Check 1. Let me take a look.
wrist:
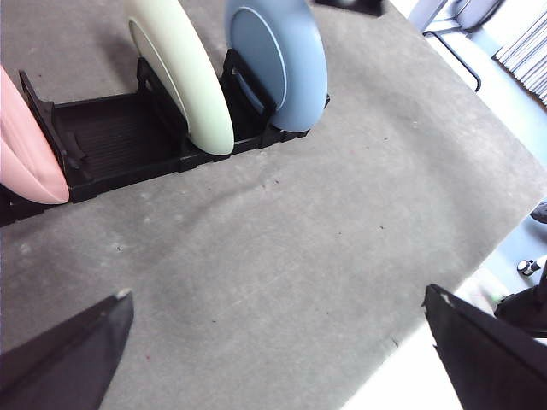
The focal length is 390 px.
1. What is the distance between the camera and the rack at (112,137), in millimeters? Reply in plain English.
The rack at (112,137) sits 449 millimetres from the camera.
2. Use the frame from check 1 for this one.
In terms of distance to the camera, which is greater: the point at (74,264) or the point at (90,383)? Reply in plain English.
Seen from the camera, of the point at (74,264) and the point at (90,383) the further one is the point at (74,264).
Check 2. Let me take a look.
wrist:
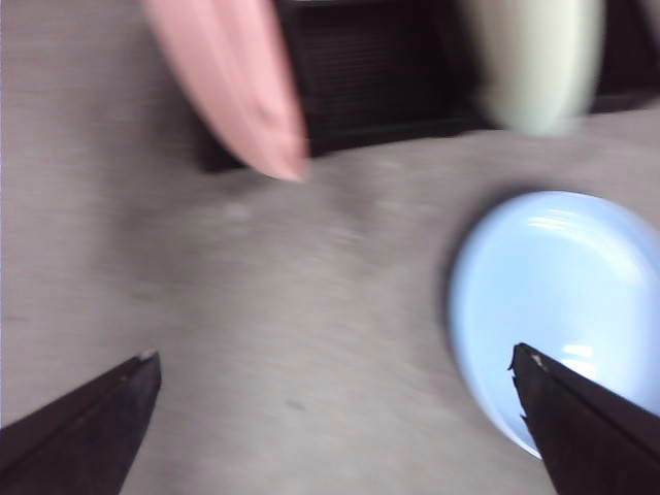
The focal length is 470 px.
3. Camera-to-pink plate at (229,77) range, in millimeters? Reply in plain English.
The camera is separated from the pink plate at (229,77) by 193 millimetres.
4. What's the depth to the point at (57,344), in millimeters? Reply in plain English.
In camera coordinates, the point at (57,344) has a depth of 294 millimetres.
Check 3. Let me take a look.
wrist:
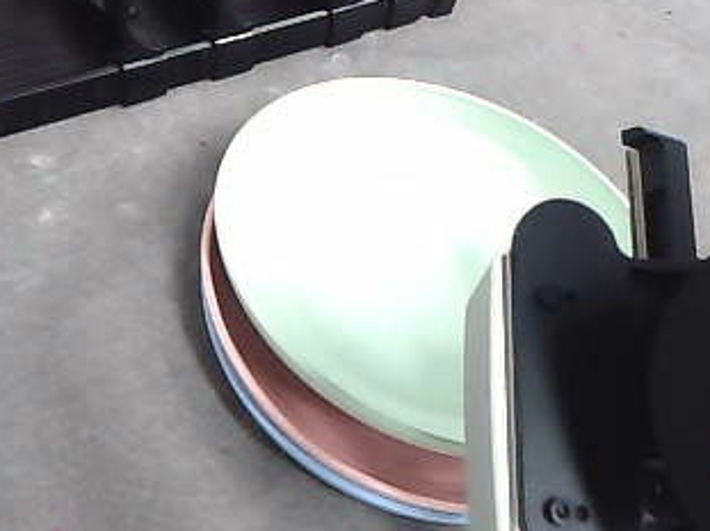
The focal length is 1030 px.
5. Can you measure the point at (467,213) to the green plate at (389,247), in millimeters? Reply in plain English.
As the crow flies, the point at (467,213) to the green plate at (389,247) is 47 millimetres.
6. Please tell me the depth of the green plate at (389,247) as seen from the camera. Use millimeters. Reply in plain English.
The camera is separated from the green plate at (389,247) by 450 millimetres.
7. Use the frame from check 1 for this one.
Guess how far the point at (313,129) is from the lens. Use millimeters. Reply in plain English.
The estimated depth of the point at (313,129) from the camera is 608 millimetres.
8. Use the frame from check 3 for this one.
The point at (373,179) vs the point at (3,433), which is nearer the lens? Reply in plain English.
Comparing the point at (373,179) and the point at (3,433), the smaller distance from the camera belongs to the point at (3,433).
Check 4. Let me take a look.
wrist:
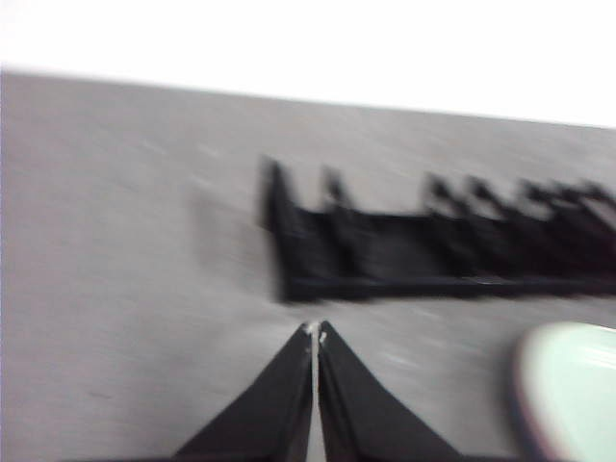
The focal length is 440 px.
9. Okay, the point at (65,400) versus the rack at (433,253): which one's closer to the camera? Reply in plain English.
Between the point at (65,400) and the rack at (433,253), the one closer to the camera is the point at (65,400).
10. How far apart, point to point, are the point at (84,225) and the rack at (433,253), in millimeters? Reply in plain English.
In the real scene, the point at (84,225) and the rack at (433,253) are separated by 351 millimetres, point to point.
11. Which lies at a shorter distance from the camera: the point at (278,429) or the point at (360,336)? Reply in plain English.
Of the point at (278,429) and the point at (360,336), nearest the camera position is the point at (278,429).
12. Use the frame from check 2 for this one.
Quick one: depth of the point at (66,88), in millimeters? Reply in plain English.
The point at (66,88) lies at roughly 323 millimetres from the camera.
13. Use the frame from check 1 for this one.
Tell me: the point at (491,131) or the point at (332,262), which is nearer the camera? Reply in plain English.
Looking at the point at (491,131) and the point at (332,262), the camera sits closer to the point at (332,262).
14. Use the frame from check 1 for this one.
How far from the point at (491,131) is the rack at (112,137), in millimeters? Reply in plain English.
The actual distance between the rack at (112,137) and the point at (491,131) is close to 752 millimetres.
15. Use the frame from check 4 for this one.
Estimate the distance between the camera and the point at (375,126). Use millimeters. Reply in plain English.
Looking through the camera, the point at (375,126) is about 731 millimetres away.
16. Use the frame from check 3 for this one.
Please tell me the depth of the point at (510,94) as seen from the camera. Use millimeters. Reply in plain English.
Measured from the camera, the point at (510,94) is 579 millimetres away.
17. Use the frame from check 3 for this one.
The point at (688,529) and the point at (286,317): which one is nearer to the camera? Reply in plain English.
Between the point at (688,529) and the point at (286,317), the lens is nearest to the point at (688,529).
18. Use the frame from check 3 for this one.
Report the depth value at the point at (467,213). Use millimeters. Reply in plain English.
The camera's distance to the point at (467,213) comes out to 474 millimetres.
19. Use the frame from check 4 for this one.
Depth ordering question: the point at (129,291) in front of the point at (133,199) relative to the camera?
Yes.
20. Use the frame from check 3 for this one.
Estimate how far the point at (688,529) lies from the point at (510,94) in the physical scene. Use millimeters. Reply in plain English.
The vector from the point at (510,94) to the point at (688,529) has a length of 404 millimetres.
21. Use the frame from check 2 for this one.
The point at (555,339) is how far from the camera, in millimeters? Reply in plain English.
The distance from the camera to the point at (555,339) is 362 millimetres.
